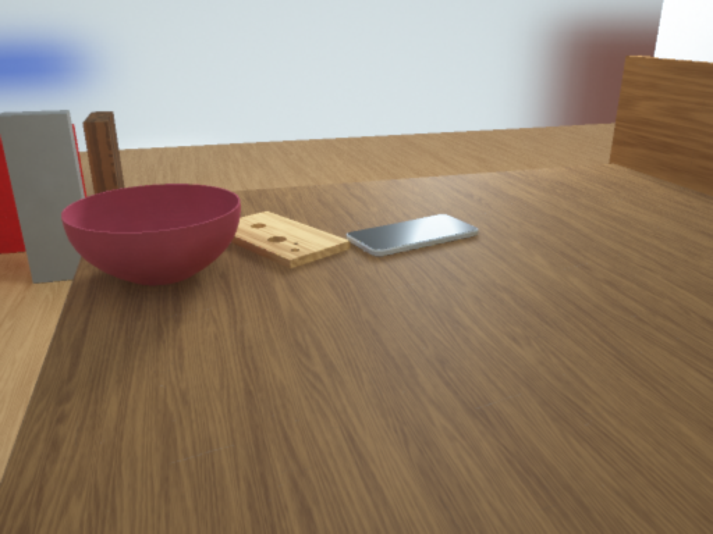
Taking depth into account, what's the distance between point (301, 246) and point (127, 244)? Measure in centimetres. 19.9
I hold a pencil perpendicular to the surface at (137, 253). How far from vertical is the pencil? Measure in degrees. 74
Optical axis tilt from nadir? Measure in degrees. 68
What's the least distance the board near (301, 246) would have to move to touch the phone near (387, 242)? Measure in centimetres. 0.9
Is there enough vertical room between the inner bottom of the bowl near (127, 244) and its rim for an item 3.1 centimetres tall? yep
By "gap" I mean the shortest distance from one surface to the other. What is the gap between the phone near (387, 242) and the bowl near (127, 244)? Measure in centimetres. 13.7
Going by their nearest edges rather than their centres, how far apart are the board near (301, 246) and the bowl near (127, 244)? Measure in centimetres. 3.7
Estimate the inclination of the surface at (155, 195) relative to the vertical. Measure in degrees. 7
